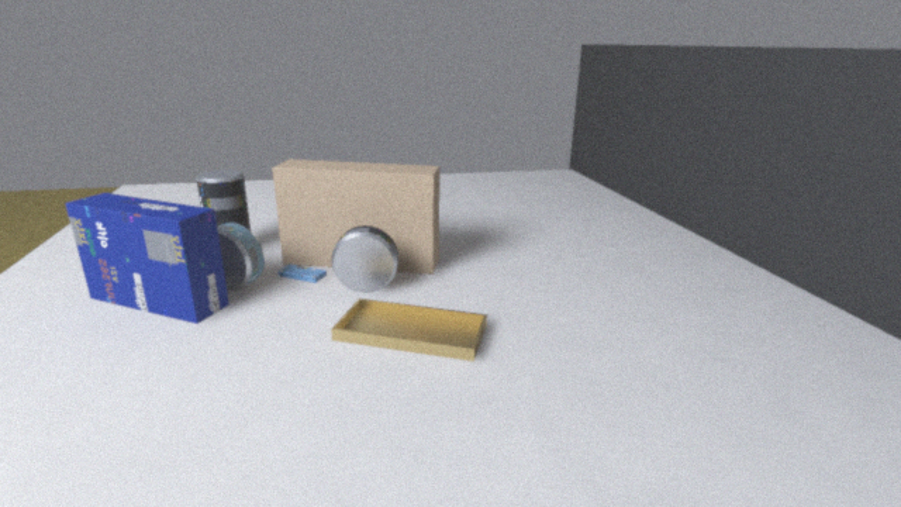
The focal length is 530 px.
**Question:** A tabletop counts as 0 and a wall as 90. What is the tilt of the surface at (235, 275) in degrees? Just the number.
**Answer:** 90

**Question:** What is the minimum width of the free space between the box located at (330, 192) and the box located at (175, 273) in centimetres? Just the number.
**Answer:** 13.5

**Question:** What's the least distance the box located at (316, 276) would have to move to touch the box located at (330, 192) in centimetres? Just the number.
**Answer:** 1.6

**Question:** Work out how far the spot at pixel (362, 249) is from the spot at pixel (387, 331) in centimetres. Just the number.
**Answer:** 12.5

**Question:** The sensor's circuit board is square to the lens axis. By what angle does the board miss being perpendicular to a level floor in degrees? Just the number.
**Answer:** 22

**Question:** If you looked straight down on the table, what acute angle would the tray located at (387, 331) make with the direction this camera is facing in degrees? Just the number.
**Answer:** 77

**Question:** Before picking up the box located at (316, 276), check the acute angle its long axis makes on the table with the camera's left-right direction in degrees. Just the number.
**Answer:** 20

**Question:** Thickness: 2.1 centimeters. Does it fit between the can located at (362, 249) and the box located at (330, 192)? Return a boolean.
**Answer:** true

